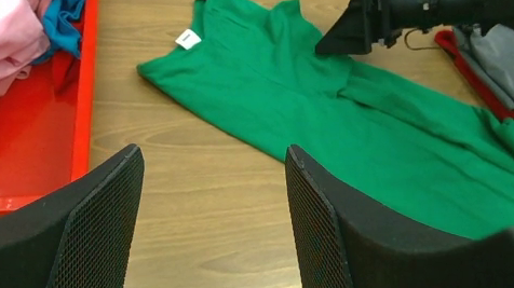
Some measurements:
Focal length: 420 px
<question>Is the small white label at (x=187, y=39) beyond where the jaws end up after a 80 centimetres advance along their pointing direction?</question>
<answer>Nope.</answer>
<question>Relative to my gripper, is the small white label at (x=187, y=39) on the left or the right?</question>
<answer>Left.</answer>
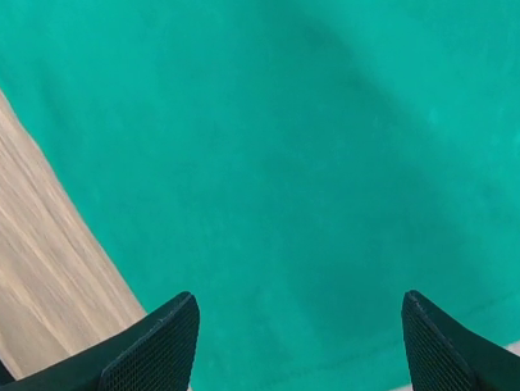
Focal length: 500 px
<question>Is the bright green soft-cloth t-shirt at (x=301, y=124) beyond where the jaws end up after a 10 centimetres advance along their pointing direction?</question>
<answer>Nope.</answer>
